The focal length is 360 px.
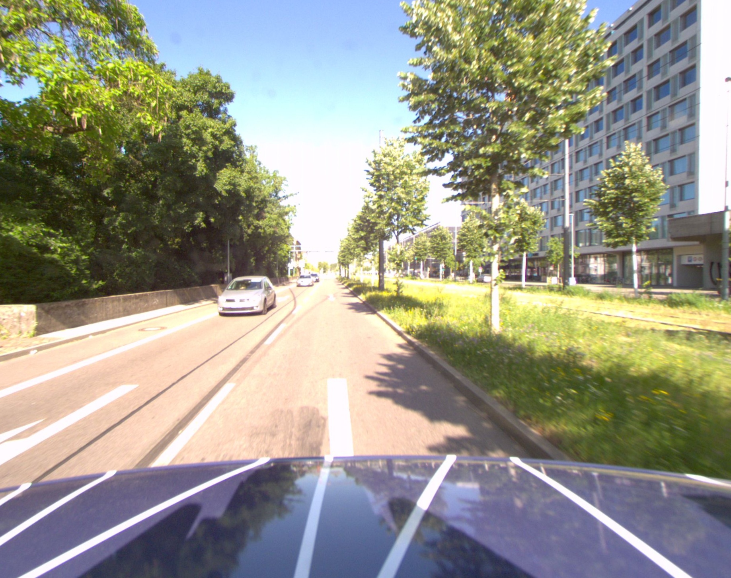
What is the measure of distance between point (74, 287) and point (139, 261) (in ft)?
17.3

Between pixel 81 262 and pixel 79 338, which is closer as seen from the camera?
pixel 79 338

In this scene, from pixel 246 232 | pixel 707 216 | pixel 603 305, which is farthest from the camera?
pixel 707 216

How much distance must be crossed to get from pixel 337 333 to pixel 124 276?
10.9m

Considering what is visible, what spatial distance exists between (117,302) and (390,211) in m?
11.0

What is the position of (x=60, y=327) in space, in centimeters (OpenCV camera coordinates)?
(-834, 105, 909)

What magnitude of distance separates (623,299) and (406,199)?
1094 centimetres

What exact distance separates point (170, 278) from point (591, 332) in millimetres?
18704

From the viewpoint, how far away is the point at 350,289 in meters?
29.6

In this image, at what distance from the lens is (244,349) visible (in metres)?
7.95

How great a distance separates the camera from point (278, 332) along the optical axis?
10091mm

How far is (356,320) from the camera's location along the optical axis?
39.7 ft

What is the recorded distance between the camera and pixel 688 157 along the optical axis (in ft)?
126

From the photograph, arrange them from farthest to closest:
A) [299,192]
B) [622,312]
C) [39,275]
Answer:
[299,192] → [622,312] → [39,275]

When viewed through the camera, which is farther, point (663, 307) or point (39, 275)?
point (663, 307)

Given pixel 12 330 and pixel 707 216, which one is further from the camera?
pixel 707 216

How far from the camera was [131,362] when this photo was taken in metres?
6.83

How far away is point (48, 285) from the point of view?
9808 mm

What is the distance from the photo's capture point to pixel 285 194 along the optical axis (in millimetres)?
41194

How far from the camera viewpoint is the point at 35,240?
958cm

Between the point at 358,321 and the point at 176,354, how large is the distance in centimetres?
578

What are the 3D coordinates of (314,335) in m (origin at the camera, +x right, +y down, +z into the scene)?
(-1.43, 1.23, 9.59)

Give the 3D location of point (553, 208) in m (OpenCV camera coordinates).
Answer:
(28.98, -12.70, 59.92)
